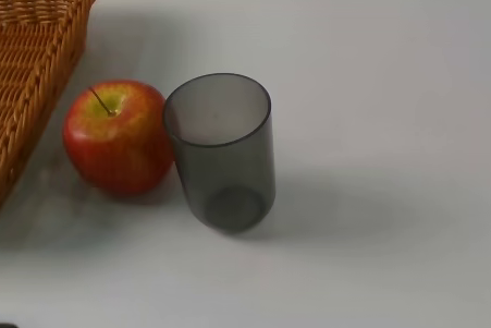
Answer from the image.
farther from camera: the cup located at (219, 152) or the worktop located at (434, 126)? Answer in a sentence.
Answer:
Of the cup located at (219, 152) and the worktop located at (434, 126), the camera is farther from the worktop.
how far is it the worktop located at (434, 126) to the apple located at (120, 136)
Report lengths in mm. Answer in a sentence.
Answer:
The worktop located at (434, 126) and the apple located at (120, 136) sit about 242 millimetres from each other.
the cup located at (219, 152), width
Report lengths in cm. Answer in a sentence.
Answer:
For the cup located at (219, 152), the width is 6.2 centimetres.
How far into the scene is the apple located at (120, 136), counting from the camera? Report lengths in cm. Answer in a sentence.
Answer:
The apple located at (120, 136) is at a depth of 44.1 centimetres.
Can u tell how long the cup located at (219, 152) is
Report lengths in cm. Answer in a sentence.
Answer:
The longest measurement of the cup located at (219, 152) is around 10.9 centimetres.
